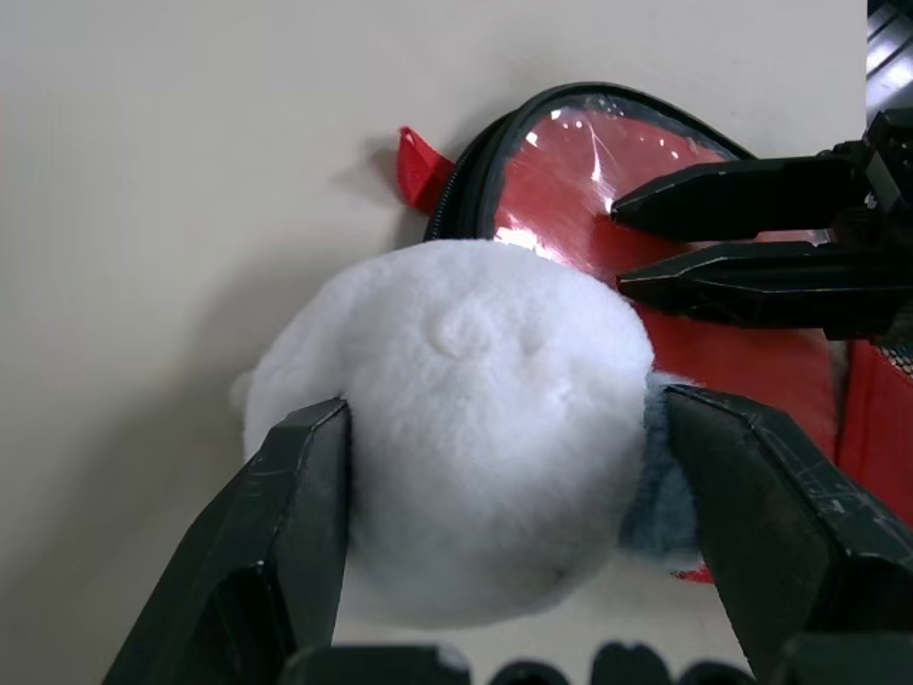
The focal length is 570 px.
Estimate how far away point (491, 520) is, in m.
0.083
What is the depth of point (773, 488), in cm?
6.9
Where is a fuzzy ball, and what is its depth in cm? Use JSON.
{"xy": [471, 415], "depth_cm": 8.4}
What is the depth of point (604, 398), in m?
0.092
